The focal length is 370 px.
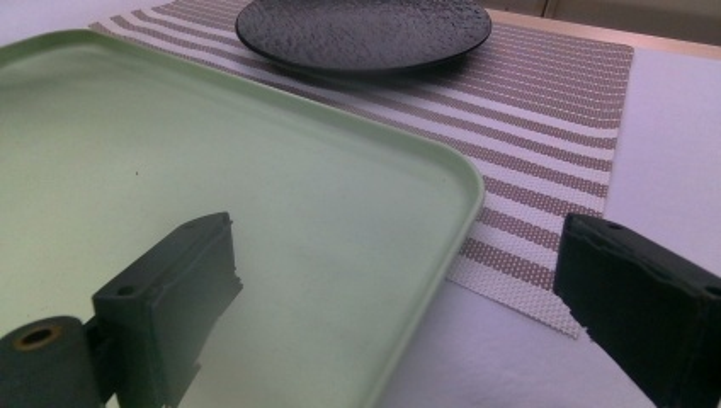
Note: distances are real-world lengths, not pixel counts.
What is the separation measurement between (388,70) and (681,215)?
17.8cm

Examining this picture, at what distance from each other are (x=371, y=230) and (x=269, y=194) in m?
0.06

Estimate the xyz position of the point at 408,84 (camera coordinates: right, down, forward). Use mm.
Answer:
(35, -85, 263)

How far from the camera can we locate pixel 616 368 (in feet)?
0.41

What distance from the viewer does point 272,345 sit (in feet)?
0.43

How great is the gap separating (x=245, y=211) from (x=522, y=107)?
7.31 inches

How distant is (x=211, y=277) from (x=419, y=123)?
17.8 cm

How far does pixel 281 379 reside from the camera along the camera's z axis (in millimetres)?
123

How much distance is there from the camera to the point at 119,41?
29.8 centimetres

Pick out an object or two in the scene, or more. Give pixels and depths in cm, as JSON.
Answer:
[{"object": "green tray", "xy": [442, 211], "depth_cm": 17.4}]

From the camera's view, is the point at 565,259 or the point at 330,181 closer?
the point at 565,259

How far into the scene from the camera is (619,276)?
0.07 metres

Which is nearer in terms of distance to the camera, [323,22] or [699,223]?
[699,223]

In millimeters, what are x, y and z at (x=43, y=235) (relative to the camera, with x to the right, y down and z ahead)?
(-144, 15, 167)

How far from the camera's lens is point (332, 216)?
173 millimetres

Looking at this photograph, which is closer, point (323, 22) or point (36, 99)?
point (36, 99)

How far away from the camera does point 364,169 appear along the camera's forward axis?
0.20 meters

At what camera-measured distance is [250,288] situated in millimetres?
147
